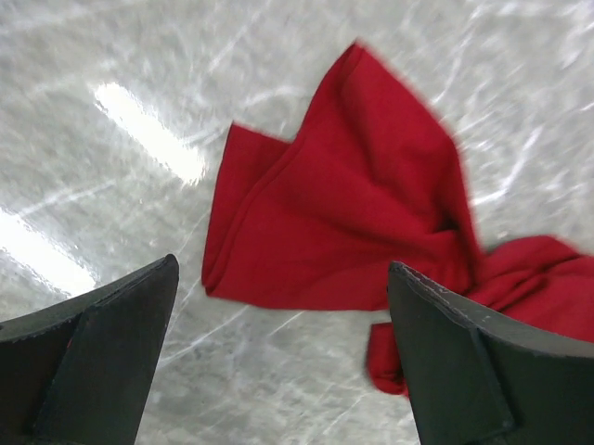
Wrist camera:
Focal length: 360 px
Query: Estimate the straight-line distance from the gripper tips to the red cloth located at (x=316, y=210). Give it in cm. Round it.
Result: about 14cm
